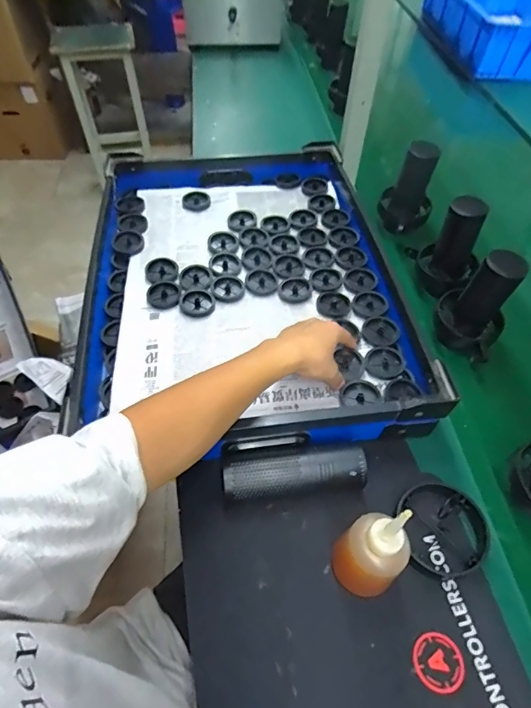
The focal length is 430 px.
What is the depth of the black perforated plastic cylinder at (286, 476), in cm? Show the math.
Opposite edges: (222, 482), (367, 465)
Real size ≈ 17.2 cm
Apparent size = √((367 - 222)² + (482 - 465)²) = 146 px
Depth = focal length × real size / apparent size = 430 × 17.2 / 146 = 50.7 cm
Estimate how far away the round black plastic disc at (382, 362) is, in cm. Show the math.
Opposite edges: (364, 363), (404, 363)
Real size ≈ 5.5 cm
Apparent size = 404 - 364 = 40 px
Depth = focal length × real size / apparent size = 430 × 5.5 / 40 = 59.1 cm
